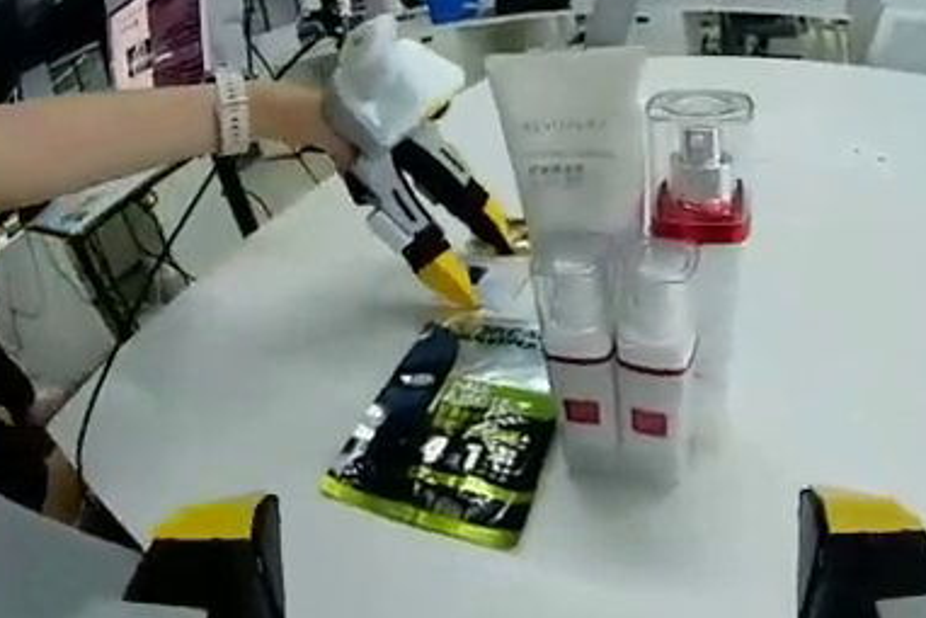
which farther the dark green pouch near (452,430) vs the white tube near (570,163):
The dark green pouch
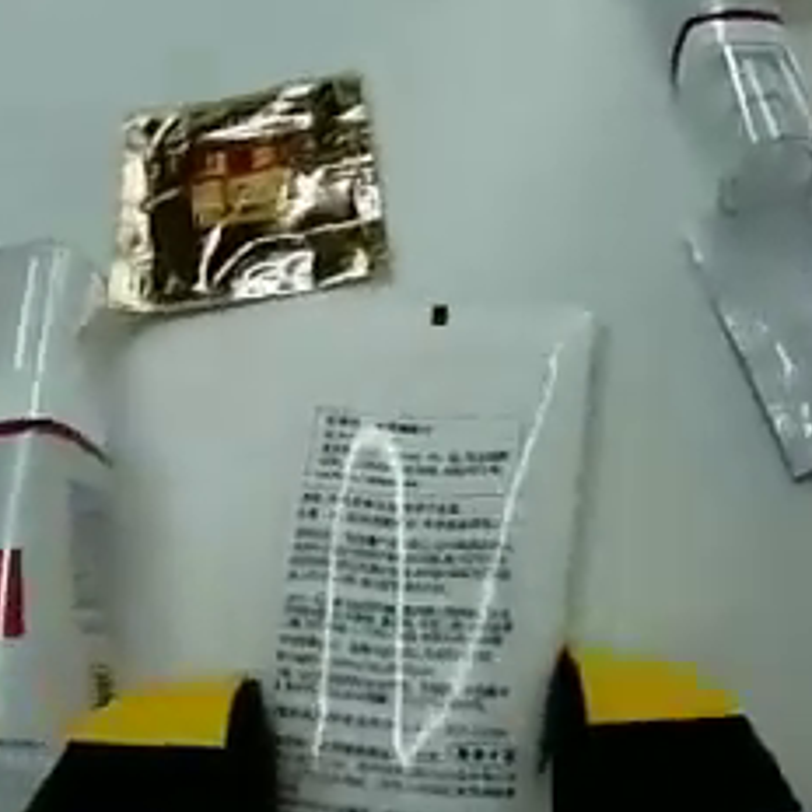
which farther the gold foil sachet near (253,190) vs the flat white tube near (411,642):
The gold foil sachet
